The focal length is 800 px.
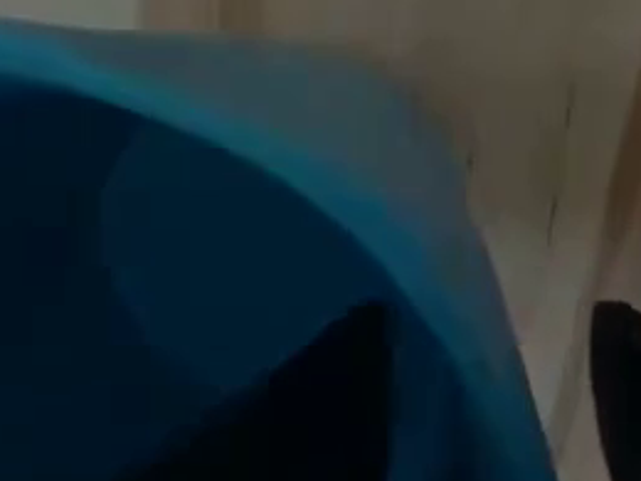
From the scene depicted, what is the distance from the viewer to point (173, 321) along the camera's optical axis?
15.9cm

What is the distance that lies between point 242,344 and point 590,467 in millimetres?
77

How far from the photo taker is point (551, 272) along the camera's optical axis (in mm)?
152

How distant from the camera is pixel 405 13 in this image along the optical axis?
0.14m

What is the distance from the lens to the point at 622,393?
8.9 cm

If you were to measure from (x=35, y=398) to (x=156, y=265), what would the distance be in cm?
3.9

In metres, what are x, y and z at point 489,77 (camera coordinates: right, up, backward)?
(0.031, 0.030, -0.142)

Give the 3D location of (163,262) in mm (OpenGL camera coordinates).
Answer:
(-29, -4, -156)

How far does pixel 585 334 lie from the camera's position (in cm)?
15.4

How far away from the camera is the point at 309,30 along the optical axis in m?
0.14

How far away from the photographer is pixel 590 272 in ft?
0.49

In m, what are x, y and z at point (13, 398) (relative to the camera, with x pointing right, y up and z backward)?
(-0.043, -0.022, -0.121)

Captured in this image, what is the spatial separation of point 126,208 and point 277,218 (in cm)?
2.7

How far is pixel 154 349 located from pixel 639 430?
98 millimetres

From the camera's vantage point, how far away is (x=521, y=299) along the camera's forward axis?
15.5 centimetres

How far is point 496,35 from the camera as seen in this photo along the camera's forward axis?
14.0 cm

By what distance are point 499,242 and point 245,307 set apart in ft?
0.17
